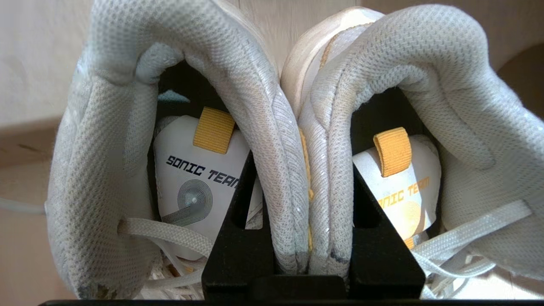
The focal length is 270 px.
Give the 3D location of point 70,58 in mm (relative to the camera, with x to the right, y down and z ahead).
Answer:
(-312, -146, 418)

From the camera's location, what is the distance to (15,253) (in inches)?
14.95

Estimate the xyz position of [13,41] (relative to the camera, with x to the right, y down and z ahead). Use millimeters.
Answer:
(-390, -169, 409)

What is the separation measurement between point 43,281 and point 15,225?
90mm

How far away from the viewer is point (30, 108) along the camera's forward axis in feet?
1.320

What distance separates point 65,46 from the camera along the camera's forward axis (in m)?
0.419

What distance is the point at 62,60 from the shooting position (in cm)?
41.6

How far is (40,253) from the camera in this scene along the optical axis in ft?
1.259

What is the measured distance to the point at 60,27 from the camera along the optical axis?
1.380 ft

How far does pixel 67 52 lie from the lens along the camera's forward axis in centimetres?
41.8

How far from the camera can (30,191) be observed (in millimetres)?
390

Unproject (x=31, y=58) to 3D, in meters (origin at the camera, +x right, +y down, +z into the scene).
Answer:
(-0.365, -0.143, 0.410)

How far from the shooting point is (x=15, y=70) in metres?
0.405
